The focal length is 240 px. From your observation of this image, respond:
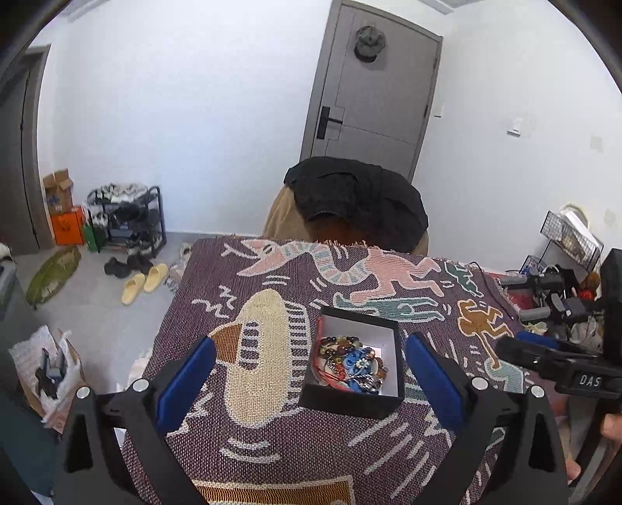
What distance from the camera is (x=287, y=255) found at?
0.470m

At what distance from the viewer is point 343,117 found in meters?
1.380

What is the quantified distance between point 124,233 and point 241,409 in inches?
76.07

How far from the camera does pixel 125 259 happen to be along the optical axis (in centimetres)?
139.7

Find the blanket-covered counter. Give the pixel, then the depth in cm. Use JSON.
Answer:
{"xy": [272, 447], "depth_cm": 19.0}

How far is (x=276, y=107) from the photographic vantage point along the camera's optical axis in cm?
129.5

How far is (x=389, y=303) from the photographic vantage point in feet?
1.363

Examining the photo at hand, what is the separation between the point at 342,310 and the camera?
0.300m

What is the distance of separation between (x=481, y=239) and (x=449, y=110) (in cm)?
92.3

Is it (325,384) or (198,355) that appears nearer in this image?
(198,355)

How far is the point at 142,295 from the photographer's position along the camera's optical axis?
47.76 inches

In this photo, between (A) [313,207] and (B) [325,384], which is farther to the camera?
(A) [313,207]

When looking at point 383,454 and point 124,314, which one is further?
point 124,314

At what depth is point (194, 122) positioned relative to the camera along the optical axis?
4.100 feet

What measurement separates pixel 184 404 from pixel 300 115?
1.651 meters

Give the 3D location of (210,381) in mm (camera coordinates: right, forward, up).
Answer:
(-117, 238, -135)

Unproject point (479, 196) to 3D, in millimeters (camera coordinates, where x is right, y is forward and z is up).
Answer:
(916, 1022, 378)

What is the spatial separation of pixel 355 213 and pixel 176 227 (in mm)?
1563
